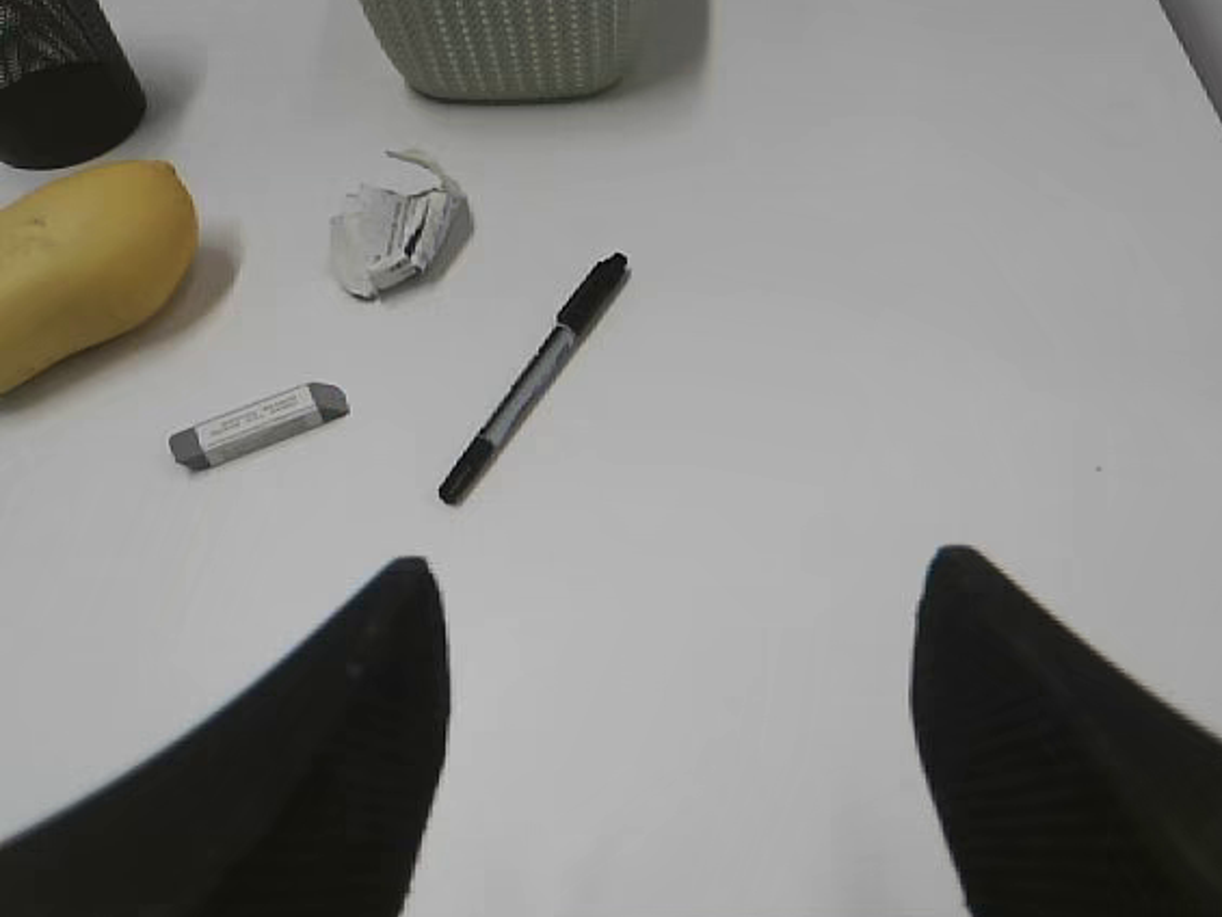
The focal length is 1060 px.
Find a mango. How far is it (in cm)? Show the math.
Position in the image: (98, 247)
Opposite edges: (41, 187), (116, 336)
Span in pixels = √((116 - 41)² + (336 - 187)²) = 167 px
Physical span ≈ 6.4 cm
Distance = focal length · physical span / span in pixels = 1060 · 6.4 / 167 = 40.6 cm
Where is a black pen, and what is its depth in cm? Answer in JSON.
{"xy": [589, 301], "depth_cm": 44.5}
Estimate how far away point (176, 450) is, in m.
0.40
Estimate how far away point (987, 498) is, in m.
0.39
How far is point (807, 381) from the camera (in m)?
0.43
